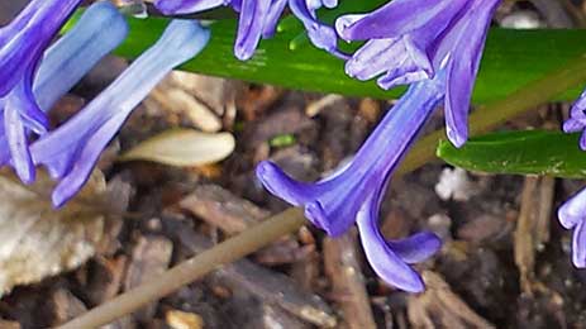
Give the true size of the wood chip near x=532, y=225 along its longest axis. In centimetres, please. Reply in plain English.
Around 1.7 centimeters long.

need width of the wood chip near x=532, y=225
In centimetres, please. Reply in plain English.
My estimate is 0.5 centimeters.

